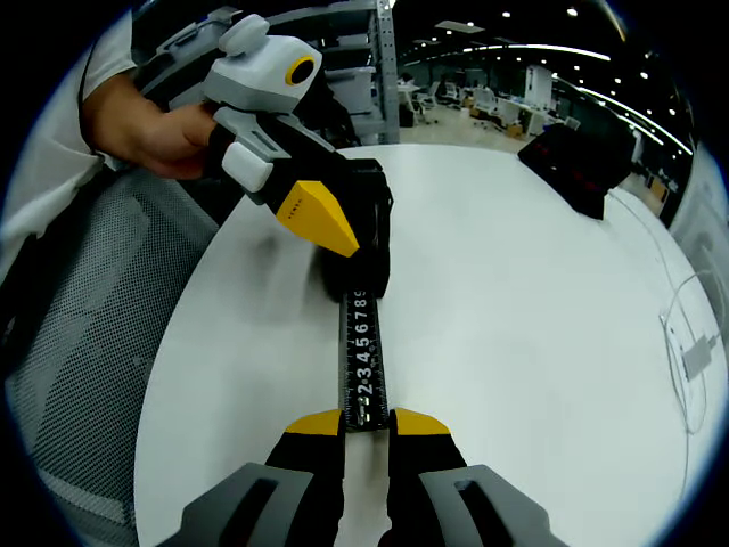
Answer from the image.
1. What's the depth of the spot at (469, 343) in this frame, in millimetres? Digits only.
154
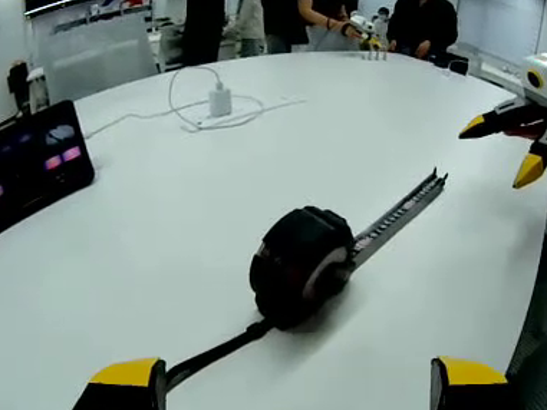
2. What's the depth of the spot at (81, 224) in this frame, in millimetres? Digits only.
342
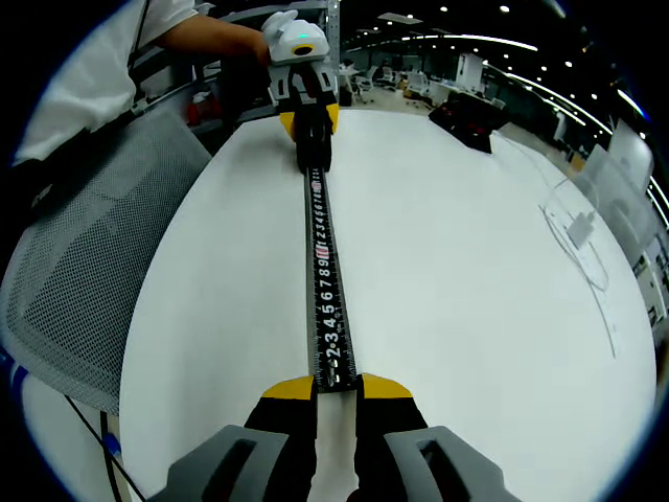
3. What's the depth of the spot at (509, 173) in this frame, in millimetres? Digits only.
323
